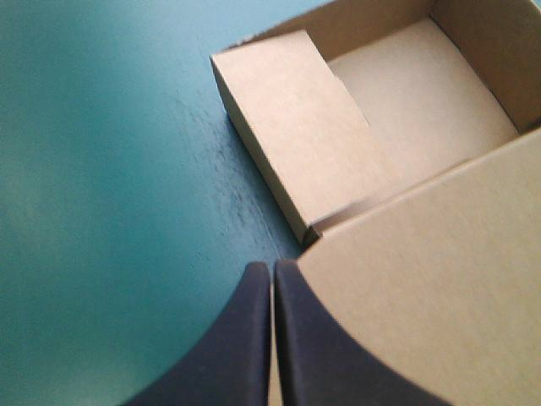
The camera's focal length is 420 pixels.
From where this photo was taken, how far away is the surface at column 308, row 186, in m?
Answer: About 0.331 m.
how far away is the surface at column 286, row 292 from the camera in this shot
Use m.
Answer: 0.097 m or so.
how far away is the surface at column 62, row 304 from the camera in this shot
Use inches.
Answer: Estimated at 15.8 in.
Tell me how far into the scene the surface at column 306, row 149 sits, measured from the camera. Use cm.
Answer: It's about 34.2 cm away.
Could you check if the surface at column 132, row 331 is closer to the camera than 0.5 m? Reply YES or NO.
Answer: YES
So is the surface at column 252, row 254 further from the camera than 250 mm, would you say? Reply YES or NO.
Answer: YES
